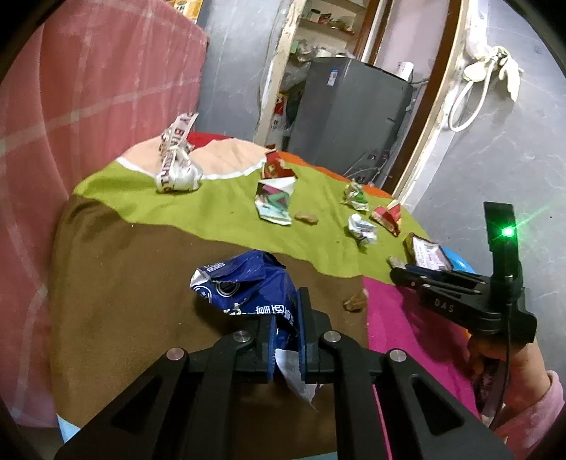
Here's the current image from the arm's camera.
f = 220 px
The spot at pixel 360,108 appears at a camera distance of 96.3 cm.
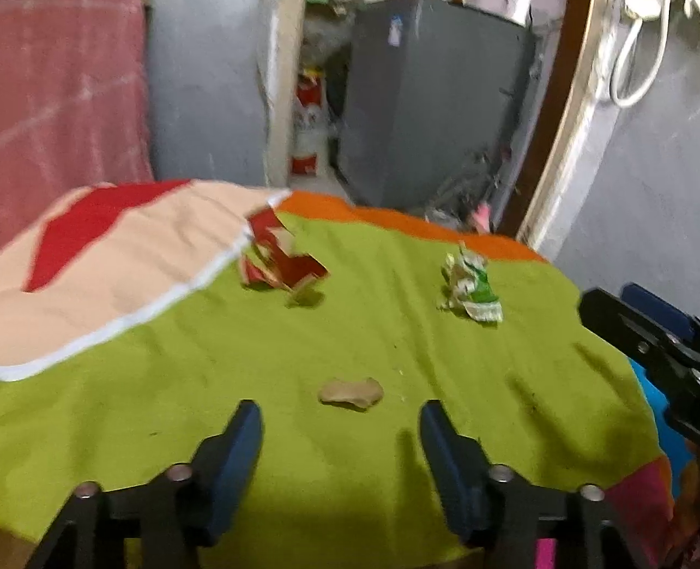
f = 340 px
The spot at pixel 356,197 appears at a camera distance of 132.1 cm.
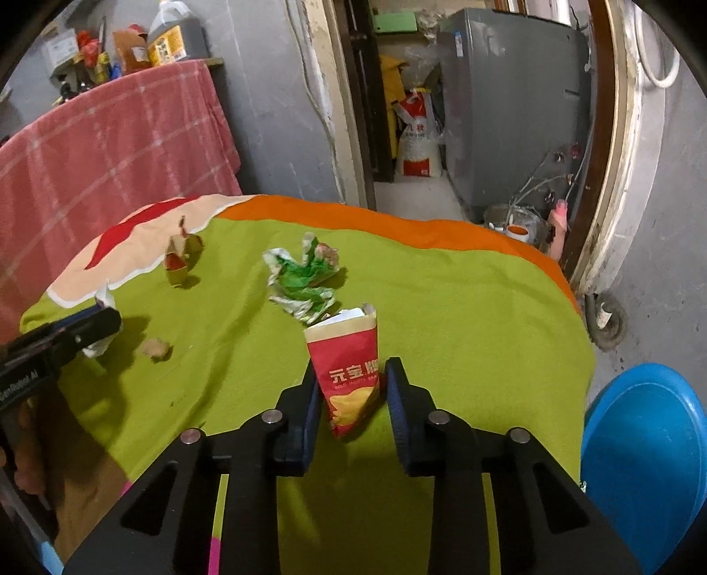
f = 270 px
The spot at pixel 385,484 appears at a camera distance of 9.0 cm.
